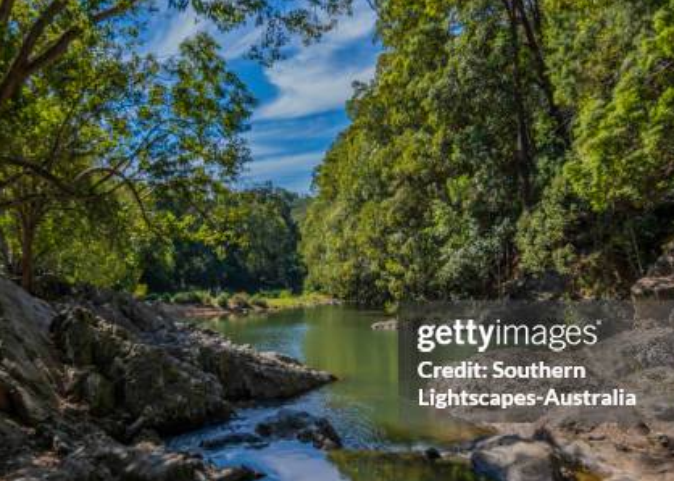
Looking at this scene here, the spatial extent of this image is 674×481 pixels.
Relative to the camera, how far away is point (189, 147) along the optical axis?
10353mm

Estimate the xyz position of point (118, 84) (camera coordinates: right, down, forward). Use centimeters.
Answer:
(-420, -299, 1039)

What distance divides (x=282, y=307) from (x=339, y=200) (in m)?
19.9

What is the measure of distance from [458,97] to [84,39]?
17458 millimetres

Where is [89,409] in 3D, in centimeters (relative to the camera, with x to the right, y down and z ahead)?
(-507, 345, 1099)

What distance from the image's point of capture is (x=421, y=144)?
27.7 metres

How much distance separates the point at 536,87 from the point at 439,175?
715 cm

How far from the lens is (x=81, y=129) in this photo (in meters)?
11.9

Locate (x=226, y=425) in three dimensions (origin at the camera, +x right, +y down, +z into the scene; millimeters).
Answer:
(-2649, 4415, 12997)

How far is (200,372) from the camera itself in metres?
14.7

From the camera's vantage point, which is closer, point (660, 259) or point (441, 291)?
point (660, 259)

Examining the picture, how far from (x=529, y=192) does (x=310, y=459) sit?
52.7ft

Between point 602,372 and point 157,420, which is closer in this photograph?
point 157,420

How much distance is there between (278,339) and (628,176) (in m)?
20.4

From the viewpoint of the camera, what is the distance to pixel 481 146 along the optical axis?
24.8 meters

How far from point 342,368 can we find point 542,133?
1198 centimetres

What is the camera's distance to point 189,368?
14.1m

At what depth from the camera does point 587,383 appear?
44.2ft

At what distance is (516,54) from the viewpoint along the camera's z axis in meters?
22.6

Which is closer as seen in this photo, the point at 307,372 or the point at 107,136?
the point at 107,136

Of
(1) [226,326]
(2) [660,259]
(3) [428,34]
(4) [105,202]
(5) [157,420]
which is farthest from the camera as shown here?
(1) [226,326]

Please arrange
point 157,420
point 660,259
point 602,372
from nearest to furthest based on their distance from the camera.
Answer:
point 157,420 → point 602,372 → point 660,259

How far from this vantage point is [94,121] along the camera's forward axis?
38.2ft
